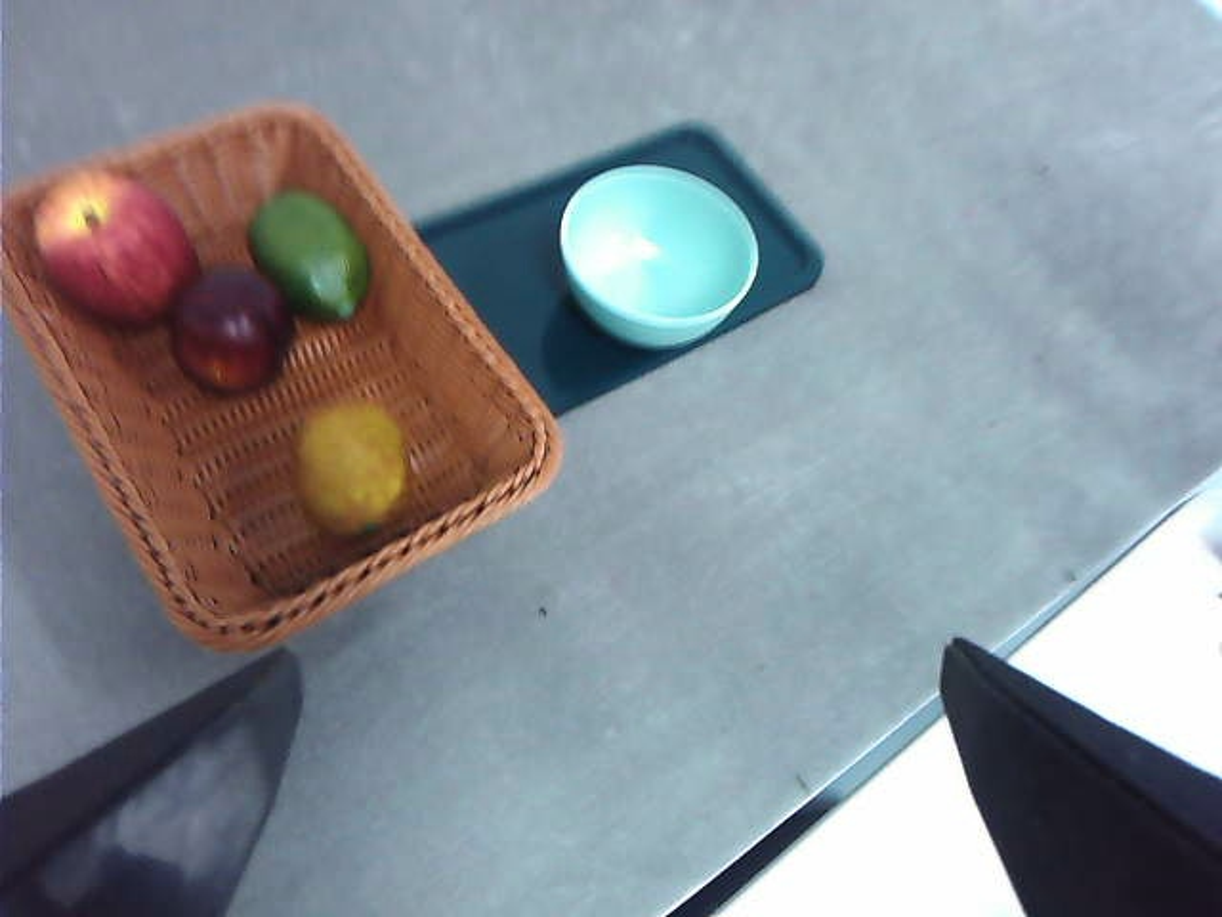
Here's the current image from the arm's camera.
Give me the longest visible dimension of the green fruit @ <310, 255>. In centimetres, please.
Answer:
7.4 cm.
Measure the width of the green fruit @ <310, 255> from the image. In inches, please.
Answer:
2.0 in.
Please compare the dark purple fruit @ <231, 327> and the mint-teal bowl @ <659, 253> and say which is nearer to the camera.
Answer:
The dark purple fruit.
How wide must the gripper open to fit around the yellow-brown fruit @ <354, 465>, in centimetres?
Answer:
5.2 cm.
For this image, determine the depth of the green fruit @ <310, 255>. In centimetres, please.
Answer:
46.6 cm.
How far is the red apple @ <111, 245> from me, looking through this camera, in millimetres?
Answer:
431 mm.
